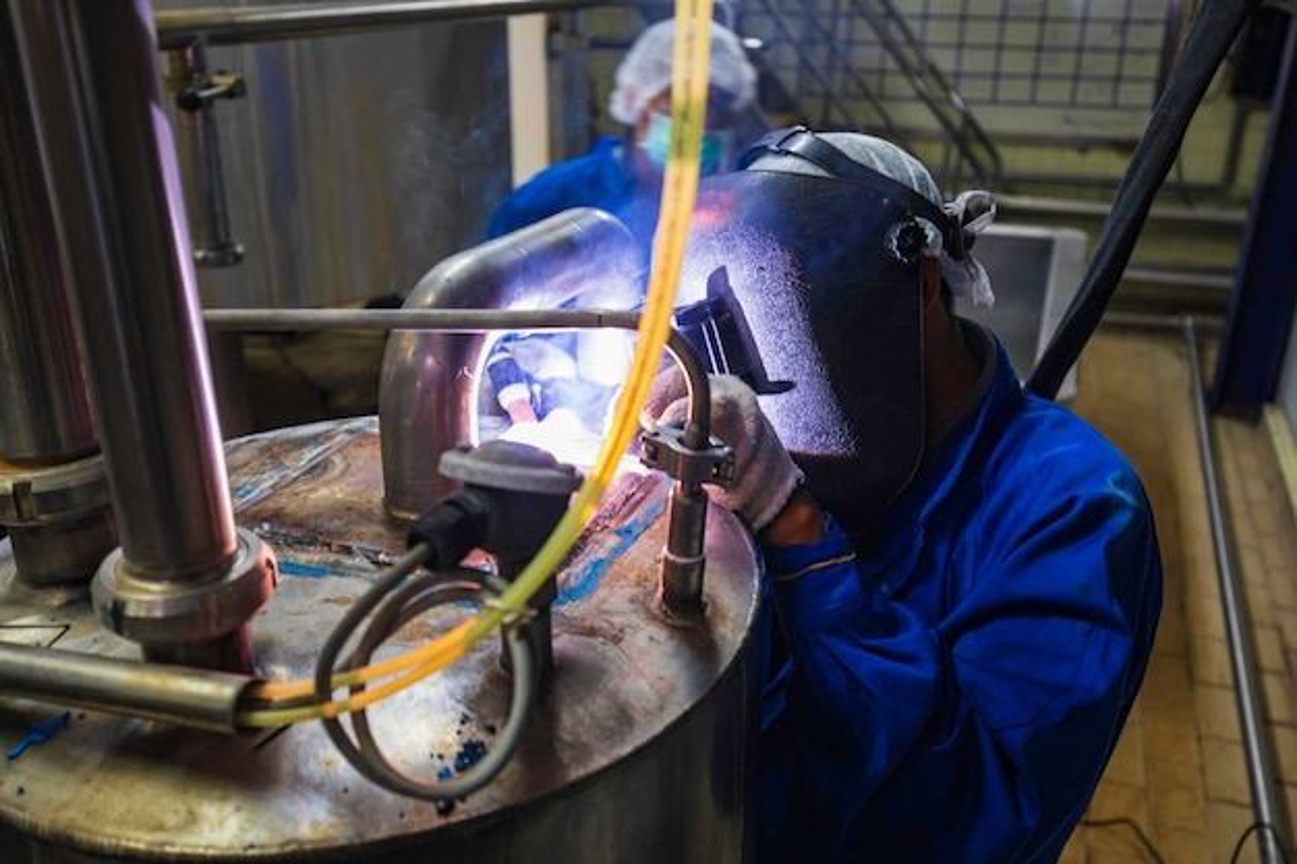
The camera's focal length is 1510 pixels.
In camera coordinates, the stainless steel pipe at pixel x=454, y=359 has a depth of 111 cm.
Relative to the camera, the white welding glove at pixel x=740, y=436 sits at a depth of 118 cm.
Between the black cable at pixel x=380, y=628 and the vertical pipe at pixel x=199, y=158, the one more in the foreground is the black cable.
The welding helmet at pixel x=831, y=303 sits 136 cm from the camera.
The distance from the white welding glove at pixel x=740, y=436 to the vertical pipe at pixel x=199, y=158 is 121 cm.
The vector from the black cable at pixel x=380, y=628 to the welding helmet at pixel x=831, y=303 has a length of 62 cm.
